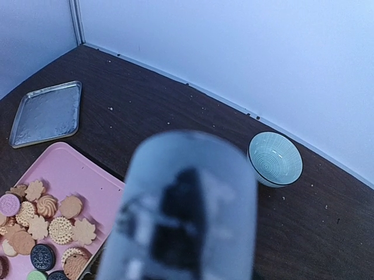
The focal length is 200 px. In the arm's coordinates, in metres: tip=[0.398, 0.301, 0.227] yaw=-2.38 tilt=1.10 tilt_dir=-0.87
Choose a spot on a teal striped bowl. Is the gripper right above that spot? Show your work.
Teal striped bowl: at (274, 159)
Going straight down, the gripper lands at: (175, 264)
Error right in the picture ≈ 0.186 m
Error up in the picture ≈ 0.181 m
Picture right, in the arm's axes = (cos(yaw), sin(yaw)) = (cos(-2.38), sin(-2.38)) = (-0.724, -0.690)
Picture up, in the arm's axes = (-sin(yaw), cos(yaw)) = (0.690, -0.724)
Move = error right · picture right + error up · picture up = 0.186 · (-0.724, -0.690) + 0.181 · (0.690, -0.724) = (-0.010, -0.259) m
Target = tip + move = (0.398, 0.301) + (-0.010, -0.259) = (0.388, 0.042) m
Distance to move = √((-0.010)² + (-0.259)²) = 0.259 m
Lined up (within 0.02 m)? 0.259 ≥ 0.02, so no
